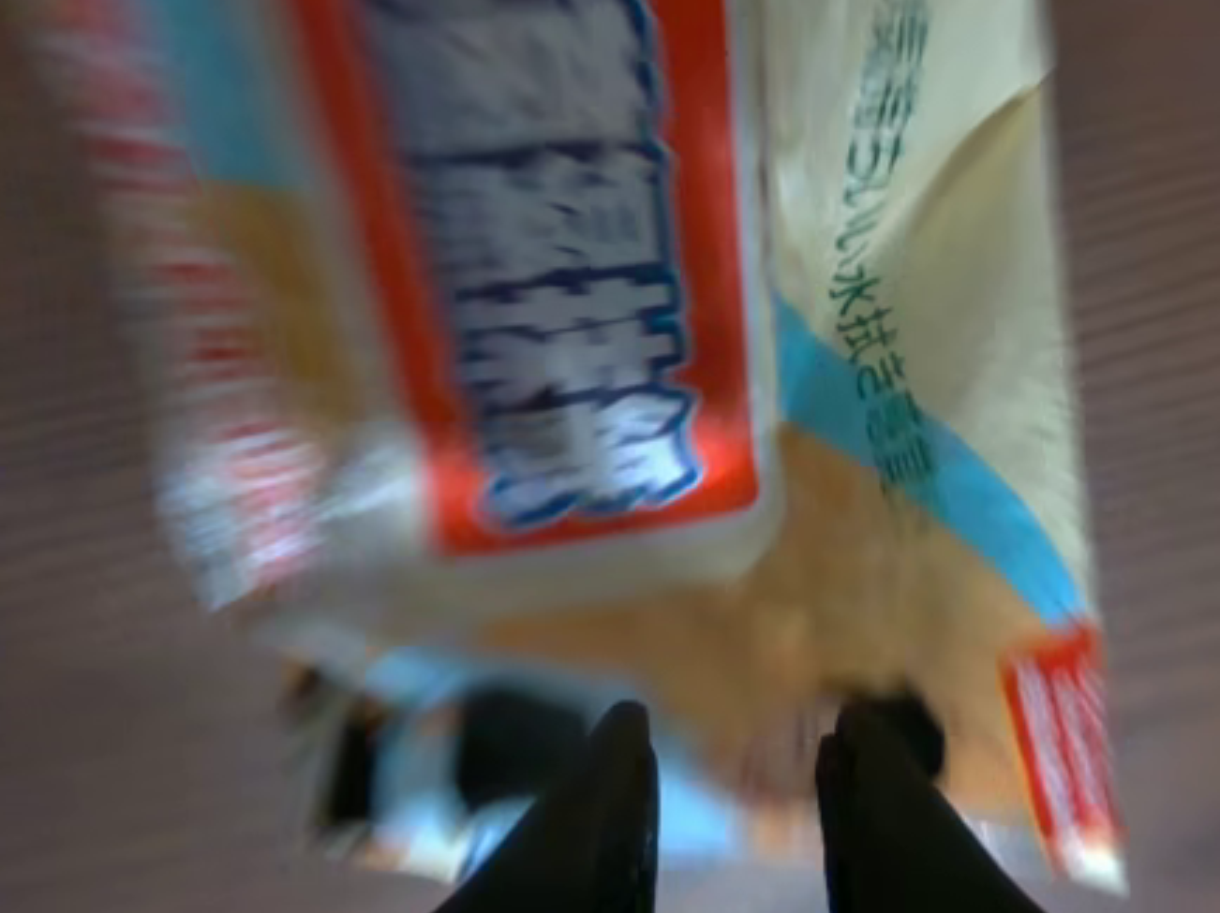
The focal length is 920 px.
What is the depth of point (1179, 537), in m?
0.167
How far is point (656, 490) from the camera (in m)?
0.146
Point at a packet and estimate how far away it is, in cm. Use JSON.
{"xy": [577, 195], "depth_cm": 12.6}
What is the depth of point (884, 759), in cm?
7.8
